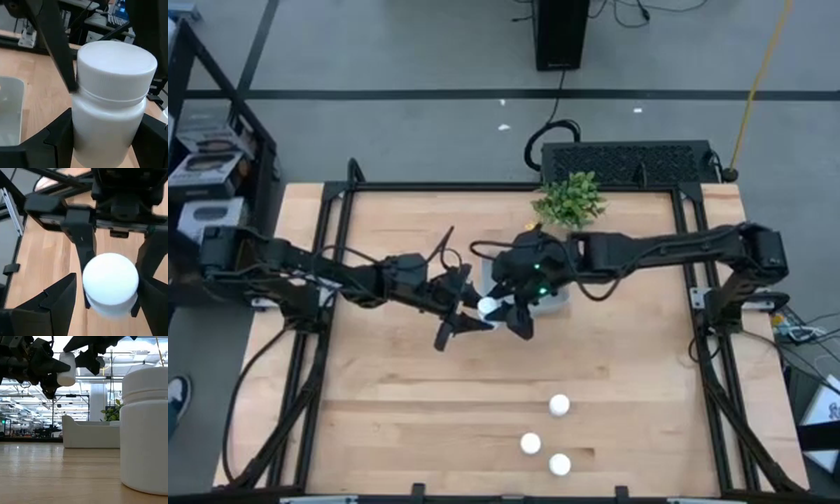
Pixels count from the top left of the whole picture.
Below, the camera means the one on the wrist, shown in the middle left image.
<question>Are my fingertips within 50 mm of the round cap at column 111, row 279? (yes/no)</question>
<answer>Yes</answer>
